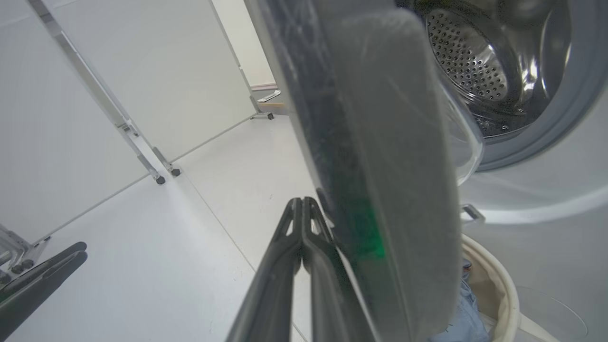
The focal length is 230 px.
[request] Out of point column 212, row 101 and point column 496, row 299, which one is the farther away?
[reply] point column 212, row 101
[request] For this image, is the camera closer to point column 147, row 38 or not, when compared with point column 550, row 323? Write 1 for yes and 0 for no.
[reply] 0
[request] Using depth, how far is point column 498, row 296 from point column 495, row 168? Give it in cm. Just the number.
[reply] 18.9
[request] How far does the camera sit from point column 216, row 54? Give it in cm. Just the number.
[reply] 196.8
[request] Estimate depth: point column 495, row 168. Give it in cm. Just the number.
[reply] 32.8
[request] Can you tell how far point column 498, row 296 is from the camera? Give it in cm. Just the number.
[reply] 32.9
